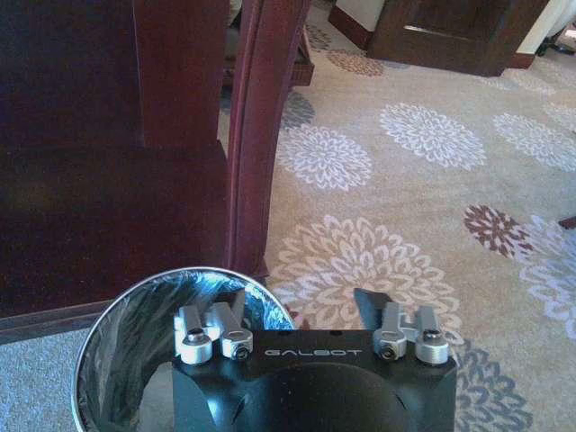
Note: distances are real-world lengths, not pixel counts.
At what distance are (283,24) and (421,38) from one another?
172.2 cm

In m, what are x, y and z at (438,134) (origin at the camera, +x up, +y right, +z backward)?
(0.331, 0.614, -1.393)

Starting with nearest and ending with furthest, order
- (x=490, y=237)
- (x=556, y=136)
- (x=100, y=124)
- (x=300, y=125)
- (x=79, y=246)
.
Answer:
(x=79, y=246) < (x=100, y=124) < (x=490, y=237) < (x=300, y=125) < (x=556, y=136)

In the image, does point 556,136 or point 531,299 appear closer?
point 531,299

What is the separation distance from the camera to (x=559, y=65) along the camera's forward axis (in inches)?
97.94

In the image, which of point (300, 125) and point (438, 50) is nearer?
point (300, 125)

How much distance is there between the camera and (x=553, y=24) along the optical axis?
2183 millimetres

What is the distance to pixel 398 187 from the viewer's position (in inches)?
43.10

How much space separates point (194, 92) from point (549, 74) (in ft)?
8.33

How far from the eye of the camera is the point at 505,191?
3.956ft

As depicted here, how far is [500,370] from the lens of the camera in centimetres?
73.3

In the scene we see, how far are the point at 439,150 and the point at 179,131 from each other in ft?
3.09

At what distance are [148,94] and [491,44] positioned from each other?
1936 mm

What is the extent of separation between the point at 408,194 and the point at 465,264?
0.872ft

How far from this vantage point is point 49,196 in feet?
2.36

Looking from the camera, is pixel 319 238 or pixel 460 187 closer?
pixel 319 238

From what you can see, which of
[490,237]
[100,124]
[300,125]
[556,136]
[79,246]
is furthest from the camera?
[556,136]

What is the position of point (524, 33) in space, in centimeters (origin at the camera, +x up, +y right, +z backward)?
(100.4, 130.9, -190.7)

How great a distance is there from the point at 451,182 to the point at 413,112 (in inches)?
17.51

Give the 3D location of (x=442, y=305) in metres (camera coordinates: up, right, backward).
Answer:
(-0.205, 0.368, -0.816)

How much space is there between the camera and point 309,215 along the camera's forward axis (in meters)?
0.94

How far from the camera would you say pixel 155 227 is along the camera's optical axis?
0.72 m

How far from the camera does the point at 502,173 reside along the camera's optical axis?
1.28 meters
